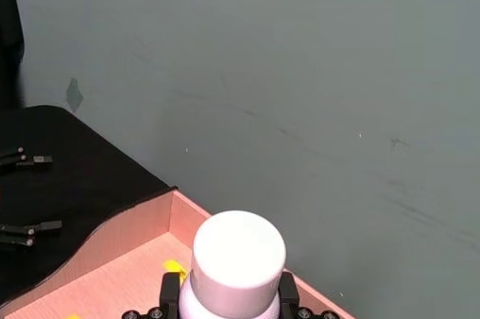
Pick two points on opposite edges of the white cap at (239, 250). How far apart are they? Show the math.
True size ≈ 3.9 cm
Endpoints: (231, 318), (244, 212)
Size in the image = √((244 − 231)² + (318 − 212)²) = 107 px
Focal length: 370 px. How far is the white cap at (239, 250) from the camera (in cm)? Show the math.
Distance = focal length × true size / size in the image = 370 × 3.9 / 107 = 13.5 cm
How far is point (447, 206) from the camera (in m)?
0.34
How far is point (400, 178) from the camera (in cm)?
36.4
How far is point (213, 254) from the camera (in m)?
0.13
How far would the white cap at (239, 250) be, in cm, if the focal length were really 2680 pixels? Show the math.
Distance = focal length × true size / size in the image = 2680 × 3.9 / 107 = 97.7 cm
